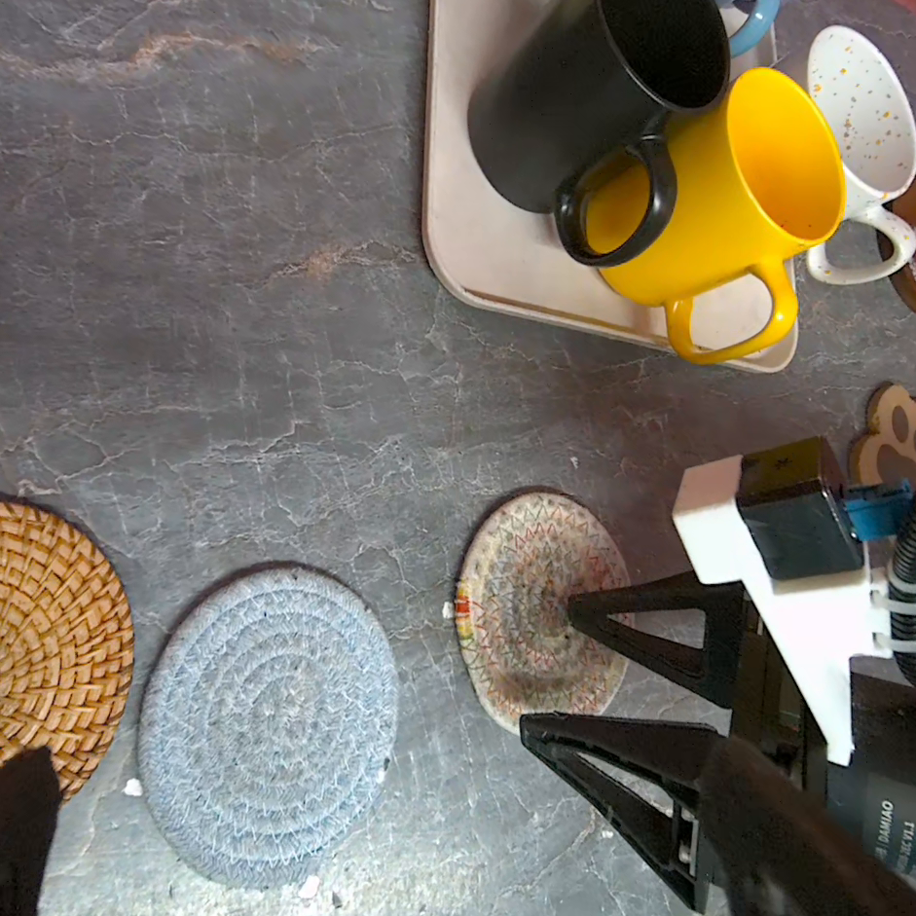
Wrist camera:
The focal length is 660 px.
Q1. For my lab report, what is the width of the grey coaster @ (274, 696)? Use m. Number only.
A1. 0.102

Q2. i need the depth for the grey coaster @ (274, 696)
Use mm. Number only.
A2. 261

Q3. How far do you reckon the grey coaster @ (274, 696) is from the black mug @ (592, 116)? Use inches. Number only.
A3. 10.5

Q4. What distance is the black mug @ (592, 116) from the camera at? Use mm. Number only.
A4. 290

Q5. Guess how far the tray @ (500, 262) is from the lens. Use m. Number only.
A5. 0.348

